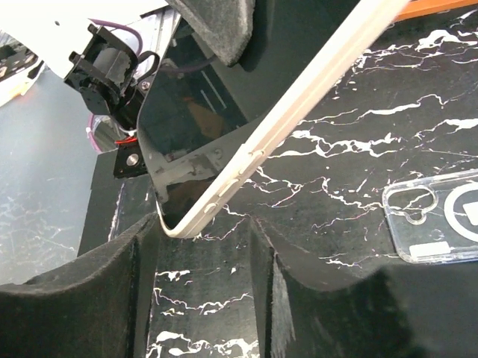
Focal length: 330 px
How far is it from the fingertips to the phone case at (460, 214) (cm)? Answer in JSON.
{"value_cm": 25.9}
